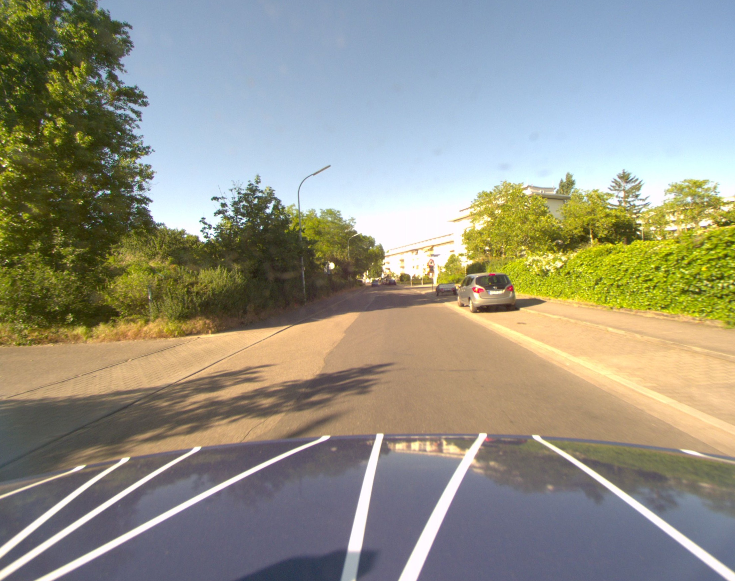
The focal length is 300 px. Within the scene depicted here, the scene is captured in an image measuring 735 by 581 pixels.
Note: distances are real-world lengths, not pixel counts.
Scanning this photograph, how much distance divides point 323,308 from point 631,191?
231 feet

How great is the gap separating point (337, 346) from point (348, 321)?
15.2 feet

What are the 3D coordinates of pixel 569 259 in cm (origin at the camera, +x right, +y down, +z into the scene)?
(849, -129, 1240)

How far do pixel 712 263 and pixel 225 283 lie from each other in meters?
13.8

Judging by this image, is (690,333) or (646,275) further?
(646,275)

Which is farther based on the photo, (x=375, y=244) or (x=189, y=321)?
(x=375, y=244)

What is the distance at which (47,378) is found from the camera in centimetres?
642

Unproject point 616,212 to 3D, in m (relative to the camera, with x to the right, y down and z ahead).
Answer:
(35.08, -11.00, 41.09)

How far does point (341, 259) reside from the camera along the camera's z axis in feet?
137

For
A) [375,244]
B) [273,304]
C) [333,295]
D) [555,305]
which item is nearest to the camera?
[555,305]

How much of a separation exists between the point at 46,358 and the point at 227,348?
13.9 feet

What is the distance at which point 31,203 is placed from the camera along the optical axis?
10233 mm

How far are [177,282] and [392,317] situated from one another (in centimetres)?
795

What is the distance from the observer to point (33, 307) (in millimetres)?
9827

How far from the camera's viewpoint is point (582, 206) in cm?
4383

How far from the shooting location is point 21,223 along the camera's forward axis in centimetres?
1078

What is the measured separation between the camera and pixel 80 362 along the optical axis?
24.8ft

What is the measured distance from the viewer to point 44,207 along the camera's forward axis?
10424 millimetres

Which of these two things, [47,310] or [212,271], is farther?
[212,271]

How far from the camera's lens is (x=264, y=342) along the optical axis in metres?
9.46

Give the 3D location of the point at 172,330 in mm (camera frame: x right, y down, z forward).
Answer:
(-6056, 1234, 9778)

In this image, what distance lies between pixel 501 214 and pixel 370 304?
106 feet

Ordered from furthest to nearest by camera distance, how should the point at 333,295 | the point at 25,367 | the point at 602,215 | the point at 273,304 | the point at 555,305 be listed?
the point at 602,215 → the point at 333,295 → the point at 273,304 → the point at 555,305 → the point at 25,367
